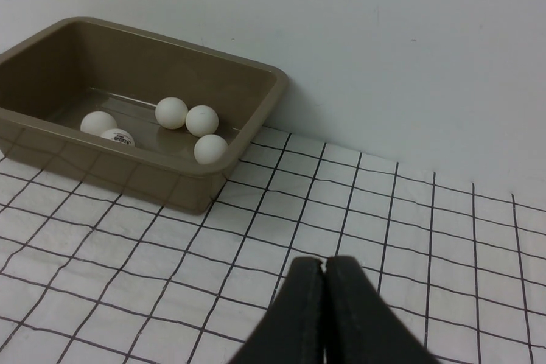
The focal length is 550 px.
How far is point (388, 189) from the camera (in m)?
0.669
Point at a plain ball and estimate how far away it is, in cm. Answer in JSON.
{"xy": [170, 107], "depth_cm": 68.7}
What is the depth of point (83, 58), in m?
0.732
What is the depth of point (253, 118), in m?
0.591
